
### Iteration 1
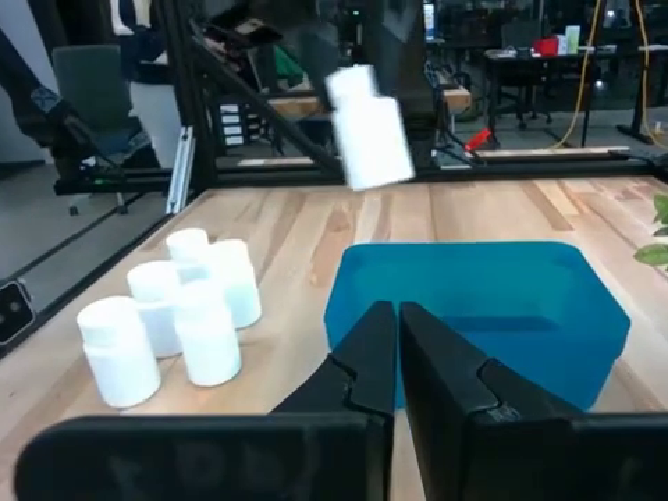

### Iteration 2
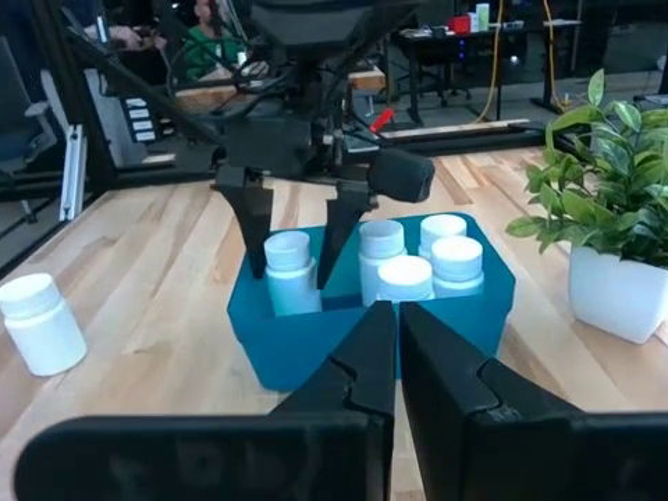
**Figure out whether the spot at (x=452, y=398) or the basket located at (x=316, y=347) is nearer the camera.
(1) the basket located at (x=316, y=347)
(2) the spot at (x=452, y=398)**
(2) the spot at (x=452, y=398)

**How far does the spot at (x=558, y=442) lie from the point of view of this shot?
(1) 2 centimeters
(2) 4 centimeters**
(2) 4 centimeters

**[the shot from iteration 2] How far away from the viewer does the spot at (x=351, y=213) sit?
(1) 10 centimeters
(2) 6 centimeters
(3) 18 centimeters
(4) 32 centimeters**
(4) 32 centimeters

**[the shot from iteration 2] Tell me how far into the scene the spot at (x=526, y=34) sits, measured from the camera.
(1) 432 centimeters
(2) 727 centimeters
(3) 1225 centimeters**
(1) 432 centimeters

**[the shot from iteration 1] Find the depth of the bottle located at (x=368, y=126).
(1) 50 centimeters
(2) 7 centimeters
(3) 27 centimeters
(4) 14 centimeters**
(3) 27 centimeters

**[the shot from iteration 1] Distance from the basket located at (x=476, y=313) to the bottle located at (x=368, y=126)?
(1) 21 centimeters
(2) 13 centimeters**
(1) 21 centimeters

